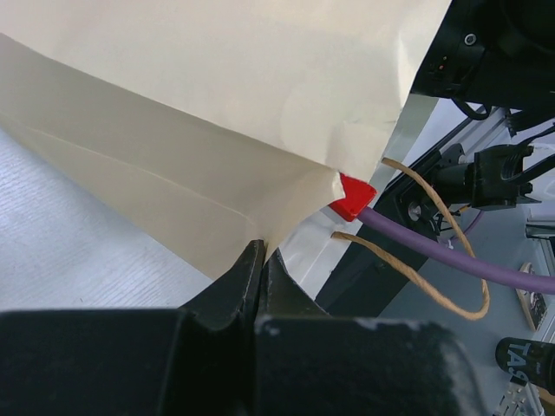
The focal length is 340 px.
- Please tell me the depth of the paper bag at column 217, row 104 as seen from the camera.
- From where the picture was taken, the paper bag at column 217, row 104 is about 4.9 inches away.
- Given 0.74 inches, is point column 62, row 316 nearer the camera than that? Reply YES or NO.
- NO
- Where along the depth axis is point column 345, row 139, counting from the camera?
- The range from the camera to point column 345, row 139 is 4.2 inches.
- Need the camera-distance difference: point column 427, row 126 minus point column 473, row 101.
- Behind point column 473, row 101, at a greater camera distance, sits point column 427, row 126, by 14.4 inches.
- From point column 248, row 126, how far is the paper bag at column 217, row 104?
- The actual distance between point column 248, row 126 and the paper bag at column 217, row 104 is close to 0.6 inches.
